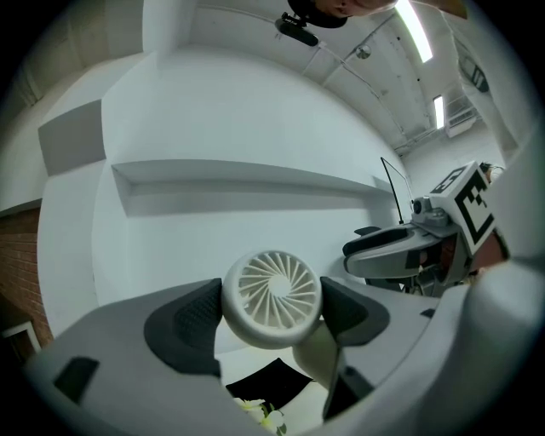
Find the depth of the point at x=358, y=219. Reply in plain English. About 963 mm from the camera.
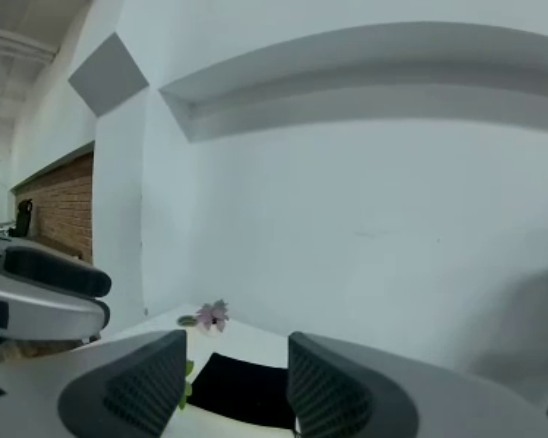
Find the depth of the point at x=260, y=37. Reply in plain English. About 445 mm from the camera.
